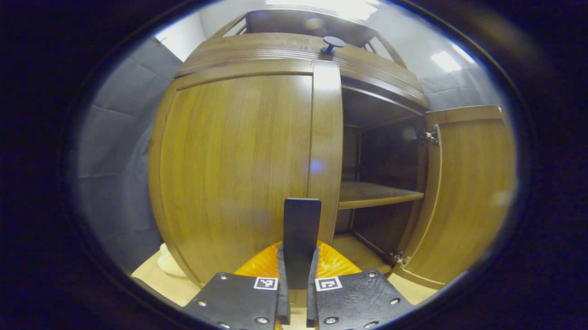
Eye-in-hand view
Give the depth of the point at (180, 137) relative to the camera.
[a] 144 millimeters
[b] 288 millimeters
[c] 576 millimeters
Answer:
a
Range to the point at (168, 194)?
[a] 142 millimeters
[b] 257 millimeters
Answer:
a
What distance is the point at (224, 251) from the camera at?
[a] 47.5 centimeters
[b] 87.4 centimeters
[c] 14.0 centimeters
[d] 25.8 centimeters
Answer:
c
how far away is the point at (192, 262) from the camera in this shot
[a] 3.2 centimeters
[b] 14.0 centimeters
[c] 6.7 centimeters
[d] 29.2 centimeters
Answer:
b
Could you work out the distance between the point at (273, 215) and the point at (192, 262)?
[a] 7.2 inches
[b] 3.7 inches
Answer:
a
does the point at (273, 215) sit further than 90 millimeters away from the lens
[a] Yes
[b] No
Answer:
a
